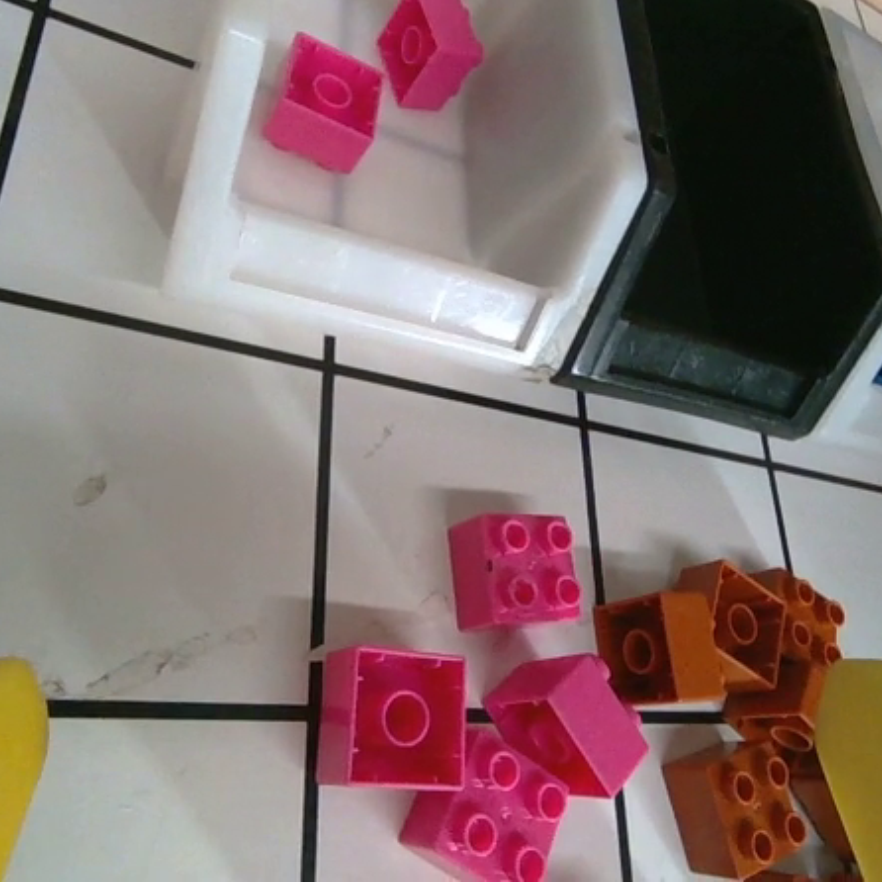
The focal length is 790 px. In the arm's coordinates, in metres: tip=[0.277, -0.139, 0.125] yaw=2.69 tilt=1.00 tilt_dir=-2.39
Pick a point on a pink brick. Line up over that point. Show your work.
Pink brick: pixel (554, 708)
Where the gripper would land: (182, 736)
Offset right in the image ≈ 0.086 m
Offset up in the image ≈ 0.007 m
Image right, in the arm's axes = (cos(yaw), sin(yaw)) = (cos(2.69), sin(2.69)) = (-0.900, 0.436)
Image up, in the arm's axes = (-sin(yaw), cos(yaw)) = (-0.436, -0.900)
Move = offset right × image right + offset up × image up = 0.086 × (-0.900, 0.436) + 0.007 × (-0.436, -0.900) = (-0.080, 0.031) m
New position = tip + move = (0.277, -0.139) + (-0.080, 0.031) = (0.197, -0.108) m
Distance to move = √((-0.080)² + 0.031²) = 0.086 m
Lined up already (within 0.02 m)? 0.086 ≥ 0.02, so no
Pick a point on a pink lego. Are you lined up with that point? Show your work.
Pink lego: pixel (392, 712)
Where the gripper would land: (182, 736)
Offset right in the image ≈ 0.045 m
Offset up in the image ≈ 0.005 m
Image right, in the arm's axes = (cos(yaw), sin(yaw)) = (cos(2.69), sin(2.69)) = (-0.900, 0.436)
Image up, in the arm's axes = (-sin(yaw), cos(yaw)) = (-0.436, -0.900)
Move = offset right × image right + offset up × image up = 0.045 × (-0.900, 0.436) + 0.005 × (-0.436, -0.900) = (-0.043, 0.015) m
New position = tip + move = (0.277, -0.139) + (-0.043, 0.015) = (0.234, -0.124) m
Distance to move = √((-0.043)² + 0.015²) = 0.046 m
Lined up (within 0.02 m)? 0.046 ≥ 0.02, so no
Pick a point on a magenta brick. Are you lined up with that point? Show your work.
Magenta brick: pixel (323, 119)
Where the gripper would land: (182, 736)
Offset right in the image ≈ 0.012 m
Offset up in the image ≈ 0.176 m
Image right, in the arm's axes = (cos(yaw), sin(yaw)) = (cos(2.69), sin(2.69)) = (-0.900, 0.436)
Image up, in the arm's axes = (-sin(yaw), cos(yaw)) = (-0.436, -0.900)
Move = offset right × image right + offset up × image up = 0.012 × (-0.900, 0.436) + 0.176 × (-0.436, -0.900) = (-0.088, -0.153) m
New position = tip + move = (0.277, -0.139) + (-0.088, -0.153) = (0.189, -0.292) m
Distance to move = √((-0.088)² + (-0.153)²) = 0.177 m
Lined up (within 0.02 m)? 0.177 ≥ 0.02, so no
